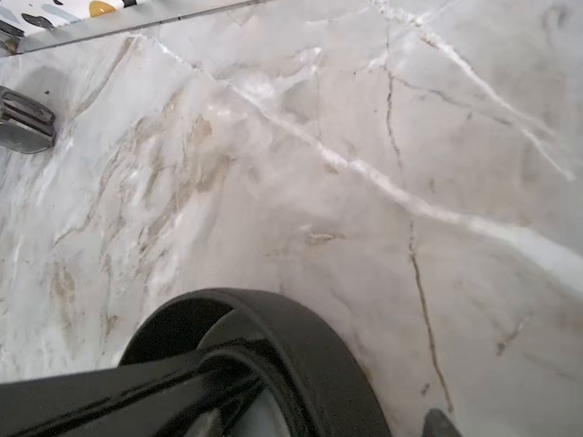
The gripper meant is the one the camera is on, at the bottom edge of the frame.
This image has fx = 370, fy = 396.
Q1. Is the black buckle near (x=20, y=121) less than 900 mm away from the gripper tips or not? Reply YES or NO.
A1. YES.

